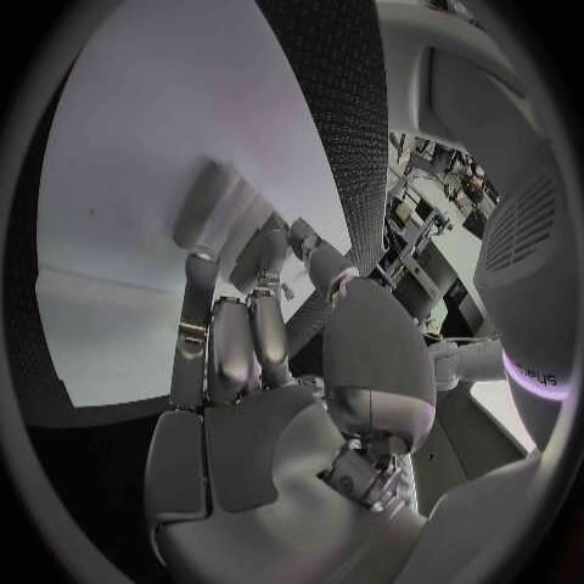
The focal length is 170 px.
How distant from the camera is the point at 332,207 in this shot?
194 millimetres

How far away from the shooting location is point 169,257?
10.3 centimetres

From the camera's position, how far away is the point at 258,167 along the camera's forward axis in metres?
0.106

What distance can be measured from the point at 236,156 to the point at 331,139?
0.301ft

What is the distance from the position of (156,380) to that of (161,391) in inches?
1.91

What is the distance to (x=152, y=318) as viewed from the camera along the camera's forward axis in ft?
0.391

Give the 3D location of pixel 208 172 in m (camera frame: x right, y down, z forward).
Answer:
(-0.051, -0.061, 0.087)

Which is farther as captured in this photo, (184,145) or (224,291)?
(224,291)

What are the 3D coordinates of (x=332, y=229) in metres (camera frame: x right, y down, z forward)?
(0.067, -0.072, 0.228)

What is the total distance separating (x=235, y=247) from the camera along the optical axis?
13.8 cm

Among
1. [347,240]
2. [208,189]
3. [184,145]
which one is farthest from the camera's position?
[347,240]

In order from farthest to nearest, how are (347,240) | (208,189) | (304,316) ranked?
(304,316) > (347,240) > (208,189)

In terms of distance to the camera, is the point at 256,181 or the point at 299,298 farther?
the point at 299,298

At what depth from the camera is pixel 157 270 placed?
0.101 metres

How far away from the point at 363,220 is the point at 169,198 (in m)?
0.303

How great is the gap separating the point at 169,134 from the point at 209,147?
2.6 cm

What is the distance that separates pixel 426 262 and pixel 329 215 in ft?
4.500

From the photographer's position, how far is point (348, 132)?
5.02 inches

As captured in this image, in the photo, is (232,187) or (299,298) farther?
(299,298)

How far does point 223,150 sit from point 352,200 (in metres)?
0.192

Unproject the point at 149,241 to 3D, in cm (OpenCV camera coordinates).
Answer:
(-9.5, -2.7, 8.5)

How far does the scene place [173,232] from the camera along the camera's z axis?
0.095m

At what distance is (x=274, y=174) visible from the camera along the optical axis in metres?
0.118
